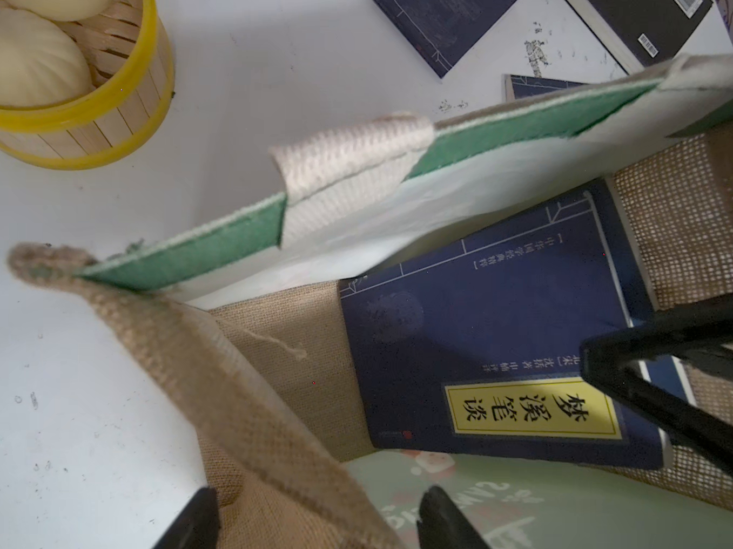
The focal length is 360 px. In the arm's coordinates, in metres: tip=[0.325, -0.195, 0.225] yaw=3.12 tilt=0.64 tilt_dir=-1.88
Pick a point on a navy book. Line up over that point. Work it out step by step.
Navy book: at (469, 324)
Spot straight below the gripper: (264, 402)
Error right in the image ~ 0.122 m
Error up in the image ~ 0.054 m
Image right, in the arm's axes = (cos(yaw), sin(yaw)) = (cos(3.12), sin(3.12)) = (-1.000, 0.022)
Image up, in the arm's axes = (-sin(yaw), cos(yaw)) = (-0.022, -1.000)
Move = error right * image right + error up * image up = 0.122 * (-1.000, 0.022) + 0.054 * (-0.022, -1.000) = (-0.123, -0.051) m
Target = tip + move = (0.325, -0.195) + (-0.123, -0.051) = (0.202, -0.246) m
Length of the move = sqrt((-0.123)**2 + (-0.051)**2) = 0.133 m
Lined up before moving (within 0.02 m)? 0.133 >= 0.02, so no
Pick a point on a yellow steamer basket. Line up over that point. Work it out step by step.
Yellow steamer basket: at (76, 135)
Spot straight below the gripper: (264, 402)
Error right in the image ~ -0.136 m
Error up in the image ~ 0.179 m
Image right, in the arm's axes = (cos(yaw), sin(yaw)) = (cos(3.12), sin(3.12)) = (-1.000, 0.022)
Image up, in the arm's axes = (-sin(yaw), cos(yaw)) = (-0.022, -1.000)
Move = error right * image right + error up * image up = -0.136 * (-1.000, 0.022) + 0.179 * (-0.022, -1.000) = (0.132, -0.182) m
Target = tip + move = (0.325, -0.195) + (0.132, -0.182) = (0.457, -0.377) m
Length of the move = sqrt(0.132**2 + (-0.182)**2) = 0.225 m
Lined up before moving (within 0.02 m)? 0.225 >= 0.02, so no
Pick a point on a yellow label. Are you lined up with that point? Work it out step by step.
Yellow label: at (559, 407)
Spot straight below the gripper: (264, 402)
Error right in the image ~ 0.153 m
Error up in the image ~ 0.008 m
Image right, in the arm's axes = (cos(yaw), sin(yaw)) = (cos(3.12), sin(3.12)) = (-1.000, 0.022)
Image up, in the arm's axes = (-sin(yaw), cos(yaw)) = (-0.022, -1.000)
Move = error right * image right + error up * image up = 0.153 * (-1.000, 0.022) + 0.008 * (-0.022, -1.000) = (-0.153, -0.005) m
Target = tip + move = (0.325, -0.195) + (-0.153, -0.005) = (0.172, -0.200) m
Length of the move = sqrt((-0.153)**2 + (-0.005)**2) = 0.153 m
Lined up (within 0.02 m)? 0.153 >= 0.02, so no
